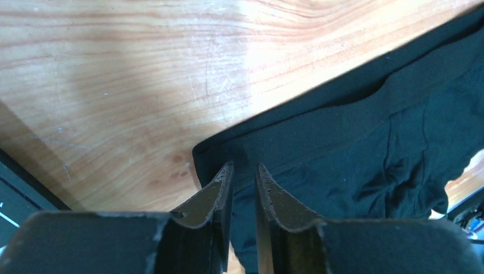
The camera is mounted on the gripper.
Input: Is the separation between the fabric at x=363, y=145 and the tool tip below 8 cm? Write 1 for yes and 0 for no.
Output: 0
